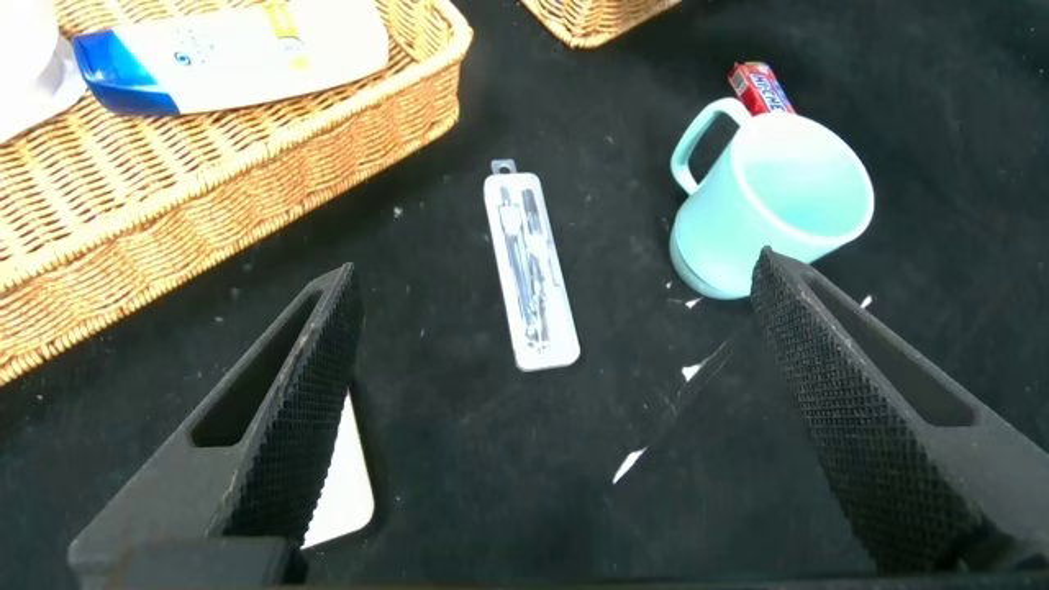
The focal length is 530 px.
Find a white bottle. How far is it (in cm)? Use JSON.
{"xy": [231, 58], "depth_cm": 30.0}
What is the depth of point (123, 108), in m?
0.296
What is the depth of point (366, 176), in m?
0.328
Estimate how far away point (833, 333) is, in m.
0.094
